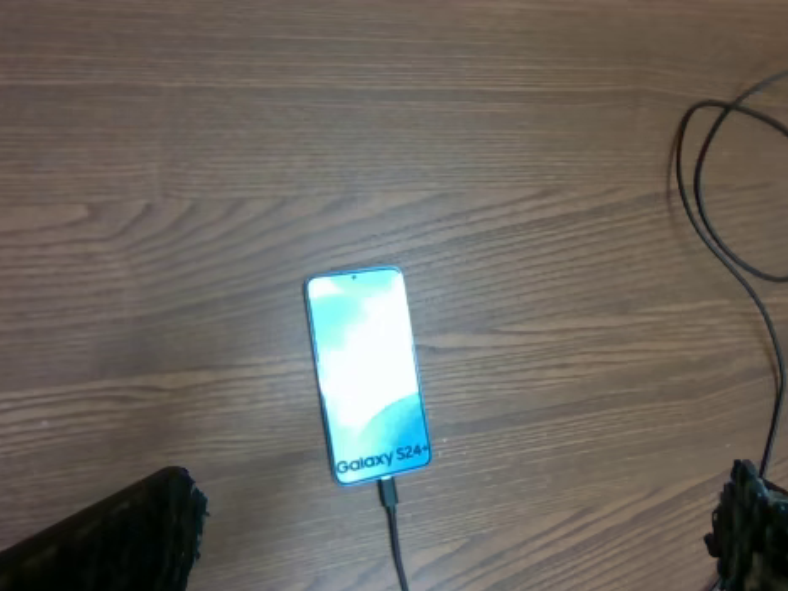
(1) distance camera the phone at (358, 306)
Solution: About 42 cm.
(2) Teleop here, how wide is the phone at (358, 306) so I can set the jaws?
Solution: About 8 cm.
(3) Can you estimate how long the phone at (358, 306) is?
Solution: About 16 cm.
